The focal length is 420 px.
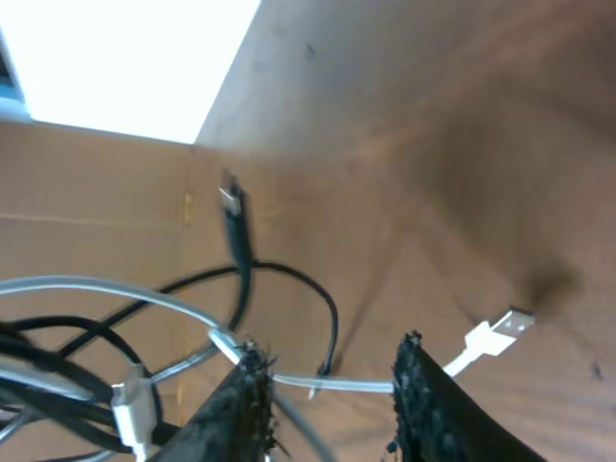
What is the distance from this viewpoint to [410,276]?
25.3cm

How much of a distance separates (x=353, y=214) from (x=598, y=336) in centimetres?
19.0

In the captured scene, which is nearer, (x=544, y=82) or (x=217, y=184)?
(x=544, y=82)

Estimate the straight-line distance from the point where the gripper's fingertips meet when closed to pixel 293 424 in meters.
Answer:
0.323

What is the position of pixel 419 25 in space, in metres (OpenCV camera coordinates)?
(0.070, -0.130, 0.260)

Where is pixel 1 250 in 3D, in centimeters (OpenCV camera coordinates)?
(-62.6, 4.1, 86.0)

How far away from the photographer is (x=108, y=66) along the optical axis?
0.761 m

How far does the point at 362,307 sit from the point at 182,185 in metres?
0.836

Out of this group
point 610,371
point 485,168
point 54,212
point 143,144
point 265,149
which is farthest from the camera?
point 143,144

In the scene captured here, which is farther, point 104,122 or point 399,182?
point 104,122

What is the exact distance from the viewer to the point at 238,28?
0.669 m

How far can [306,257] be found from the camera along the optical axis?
0.392 m

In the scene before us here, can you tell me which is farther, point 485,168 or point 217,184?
point 217,184

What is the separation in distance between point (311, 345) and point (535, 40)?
281 millimetres

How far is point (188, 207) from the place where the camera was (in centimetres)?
102.7

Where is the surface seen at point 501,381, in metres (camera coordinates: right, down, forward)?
(0.089, 0.069, 0.189)

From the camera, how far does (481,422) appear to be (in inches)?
2.41

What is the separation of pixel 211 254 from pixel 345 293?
1.580 ft

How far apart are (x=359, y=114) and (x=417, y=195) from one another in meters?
0.099

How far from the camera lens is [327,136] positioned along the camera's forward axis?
36.7 cm

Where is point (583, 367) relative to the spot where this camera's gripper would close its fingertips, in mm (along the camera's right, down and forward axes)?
(103, 18, 61)

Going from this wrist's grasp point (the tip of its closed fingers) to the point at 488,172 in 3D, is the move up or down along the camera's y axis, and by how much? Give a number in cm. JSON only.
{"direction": "up", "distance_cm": 6.3}

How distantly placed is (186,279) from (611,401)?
0.846 m

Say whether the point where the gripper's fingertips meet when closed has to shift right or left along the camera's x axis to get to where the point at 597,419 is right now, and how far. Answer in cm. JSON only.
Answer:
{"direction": "right", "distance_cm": 10.5}

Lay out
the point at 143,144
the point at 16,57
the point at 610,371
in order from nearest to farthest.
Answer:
the point at 610,371 → the point at 16,57 → the point at 143,144

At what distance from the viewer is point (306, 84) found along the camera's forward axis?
0.421 metres

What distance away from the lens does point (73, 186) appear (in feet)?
3.067
